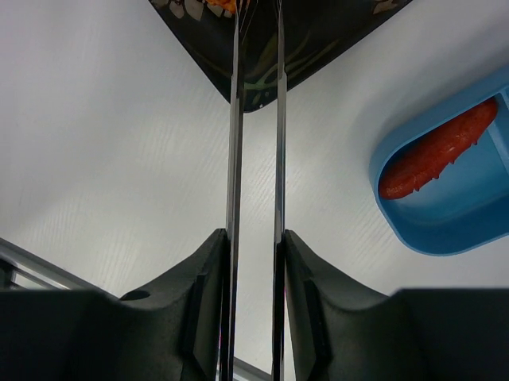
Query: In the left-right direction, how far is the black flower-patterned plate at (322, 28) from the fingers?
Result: 0.046 meters to the right
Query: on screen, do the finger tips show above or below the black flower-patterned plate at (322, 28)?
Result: below
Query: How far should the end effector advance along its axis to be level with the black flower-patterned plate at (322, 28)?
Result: ~0.138 meters
